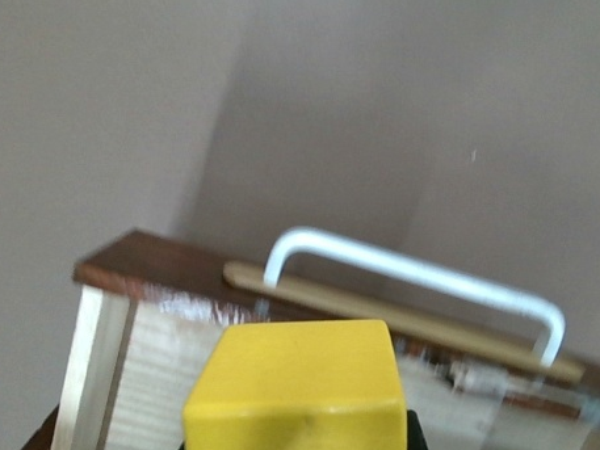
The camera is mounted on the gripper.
Find the distance between point [88, 46] and the camera. Answer: 15.0 in.
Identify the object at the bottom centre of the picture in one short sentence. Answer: It is a yellow, block-shaped object with slightly rounded edges.
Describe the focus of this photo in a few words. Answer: Blurry and soft overall.
quick q: point [66, 337] farther from cam than the block near [293, 437]? (Y/N) Answer: Y.
Please give distance of point [66, 337] from the block near [293, 437]. Answer: 15.0 in.
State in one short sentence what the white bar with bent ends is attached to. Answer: The white bar is attached to a light brown wooden strip.
